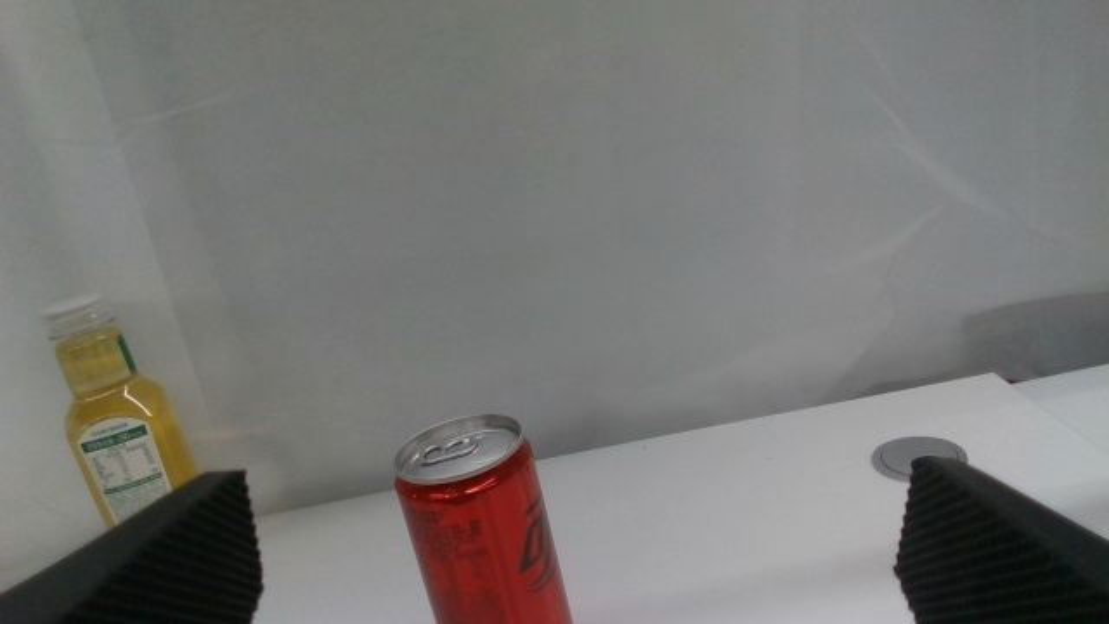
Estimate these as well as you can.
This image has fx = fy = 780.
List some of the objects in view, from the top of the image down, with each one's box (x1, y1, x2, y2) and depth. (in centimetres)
yellow juice bottle: [43, 295, 198, 529], 53.6 cm
red soda can: [395, 416, 572, 624], 29.3 cm
gray round disc: [872, 437, 967, 482], 51.9 cm

